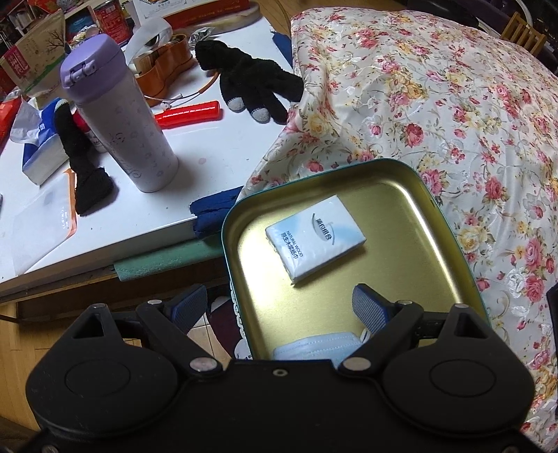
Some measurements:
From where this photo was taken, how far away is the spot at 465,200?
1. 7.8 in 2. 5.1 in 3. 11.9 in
1
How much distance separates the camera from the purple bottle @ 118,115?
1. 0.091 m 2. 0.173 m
2
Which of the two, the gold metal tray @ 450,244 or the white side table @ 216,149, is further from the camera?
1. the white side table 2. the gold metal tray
1
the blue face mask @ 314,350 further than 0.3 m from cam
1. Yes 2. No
2
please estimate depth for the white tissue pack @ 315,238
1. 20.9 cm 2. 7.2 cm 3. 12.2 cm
1
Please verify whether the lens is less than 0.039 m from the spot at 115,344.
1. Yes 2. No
2
